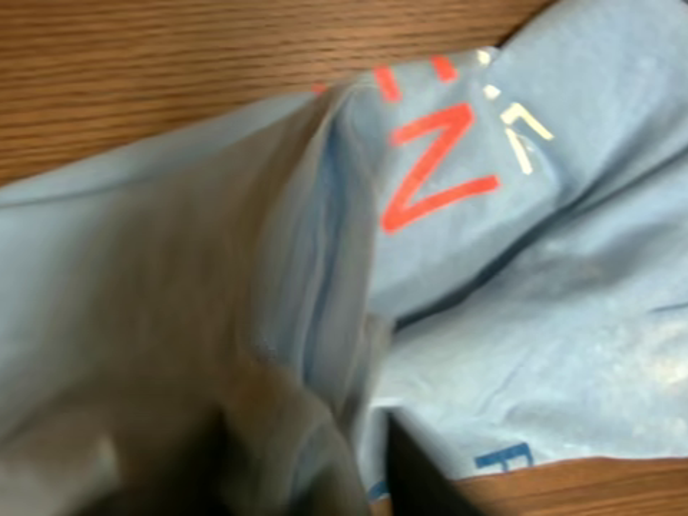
<question>how far apart the spot at pixel (556, 149) and the spot at pixel (634, 331)
Answer in centimetres. Just the number.</question>
<answer>11.0</answer>
<question>Find the distance between the spot at pixel (462, 101) and the camera. Answer in centimetres. Just the number.</question>
<answer>22.3</answer>
<question>Given the spot at pixel (202, 80) and the spot at pixel (556, 149), return the one farther from the camera.</question>
<answer>spot at pixel (556, 149)</answer>
<question>closer one? the spot at pixel (174, 234) / the spot at pixel (634, 331)</question>
<answer>spot at pixel (174, 234)</answer>
